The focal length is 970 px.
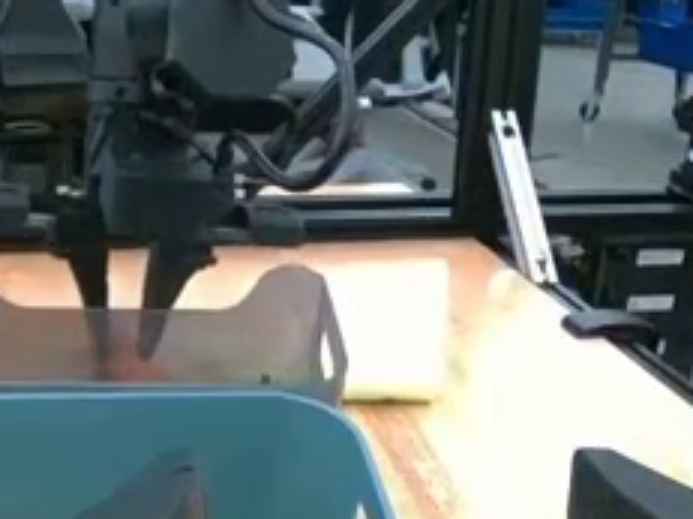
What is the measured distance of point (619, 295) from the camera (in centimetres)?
86.0

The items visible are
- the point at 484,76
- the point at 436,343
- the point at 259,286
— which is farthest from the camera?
the point at 484,76

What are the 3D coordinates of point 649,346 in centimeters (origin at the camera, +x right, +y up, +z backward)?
(19.0, -5.6, -62.4)

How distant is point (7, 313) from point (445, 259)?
0.381m

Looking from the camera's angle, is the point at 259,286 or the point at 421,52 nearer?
the point at 259,286

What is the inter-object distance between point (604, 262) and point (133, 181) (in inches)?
20.21

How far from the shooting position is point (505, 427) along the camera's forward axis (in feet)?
1.645

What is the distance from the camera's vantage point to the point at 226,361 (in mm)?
484

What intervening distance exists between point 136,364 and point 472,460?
170 mm

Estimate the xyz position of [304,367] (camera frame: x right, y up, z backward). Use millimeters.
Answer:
(-21, -53, -475)

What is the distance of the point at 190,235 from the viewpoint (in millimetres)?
480

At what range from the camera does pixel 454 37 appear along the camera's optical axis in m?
0.812

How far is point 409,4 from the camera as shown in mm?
755

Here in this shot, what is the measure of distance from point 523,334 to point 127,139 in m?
0.290

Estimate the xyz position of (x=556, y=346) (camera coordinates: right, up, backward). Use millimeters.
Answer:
(128, -54, -606)

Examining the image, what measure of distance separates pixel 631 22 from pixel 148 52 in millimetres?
5251

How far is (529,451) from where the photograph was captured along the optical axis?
47.9 centimetres

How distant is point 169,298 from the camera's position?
1.711 ft

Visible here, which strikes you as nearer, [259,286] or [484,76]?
[259,286]

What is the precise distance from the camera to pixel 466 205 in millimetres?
820

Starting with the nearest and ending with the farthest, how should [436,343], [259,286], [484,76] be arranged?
[259,286]
[436,343]
[484,76]

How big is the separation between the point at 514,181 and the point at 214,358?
0.362 m
